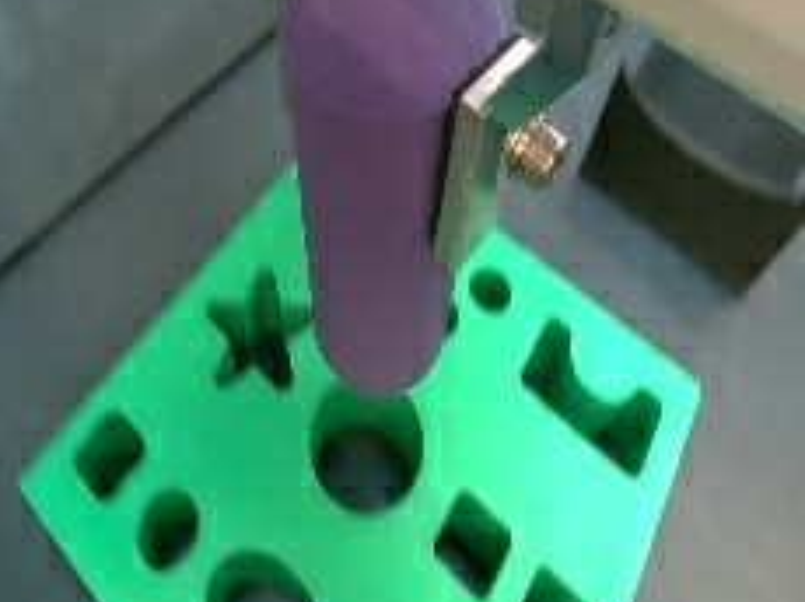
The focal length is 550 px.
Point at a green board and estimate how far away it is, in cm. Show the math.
Position in the image: (540, 449)
Edge pixels: (97, 390), (641, 572)
Size in pixels = √((641 - 97)² + (572 - 390)²) = 574 px
Real size ≈ 24.7 cm
Distance from the camera = focal length × real size / size in pixels = 550 × 24.7 / 574 = 23.7 cm
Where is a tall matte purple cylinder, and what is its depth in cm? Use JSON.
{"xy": [379, 36], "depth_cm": 11.8}
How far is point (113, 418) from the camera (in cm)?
25.5
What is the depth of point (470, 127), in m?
0.106
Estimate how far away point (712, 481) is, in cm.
29.2
